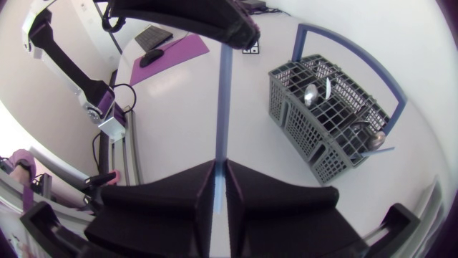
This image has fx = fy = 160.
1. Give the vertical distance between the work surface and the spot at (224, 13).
Its height is 28.7 cm.
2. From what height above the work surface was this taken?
It's 30.6 cm up.
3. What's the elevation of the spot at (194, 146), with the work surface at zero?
Its height is 0.0 cm.
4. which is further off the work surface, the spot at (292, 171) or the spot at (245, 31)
It's the spot at (245, 31).
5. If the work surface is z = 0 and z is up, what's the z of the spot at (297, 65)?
Its height is 11.9 cm.
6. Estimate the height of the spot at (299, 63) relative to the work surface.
It's 12.3 cm up.
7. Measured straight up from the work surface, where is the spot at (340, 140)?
Its height is 11.6 cm.
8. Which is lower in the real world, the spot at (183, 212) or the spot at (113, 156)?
The spot at (113, 156) is lower.
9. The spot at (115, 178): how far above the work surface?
It's 4.9 cm up.
